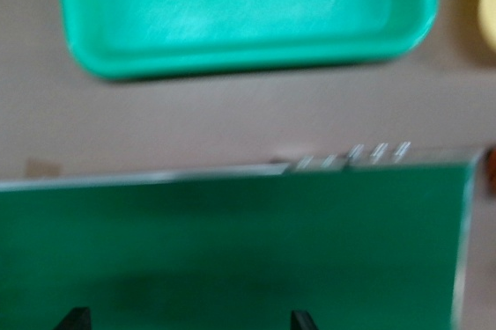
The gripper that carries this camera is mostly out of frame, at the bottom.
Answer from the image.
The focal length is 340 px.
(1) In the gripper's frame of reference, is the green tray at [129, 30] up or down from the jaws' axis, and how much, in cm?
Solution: 17.2 cm up
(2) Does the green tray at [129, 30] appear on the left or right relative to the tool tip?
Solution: left
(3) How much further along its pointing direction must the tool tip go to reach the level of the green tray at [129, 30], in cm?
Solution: 11.3 cm
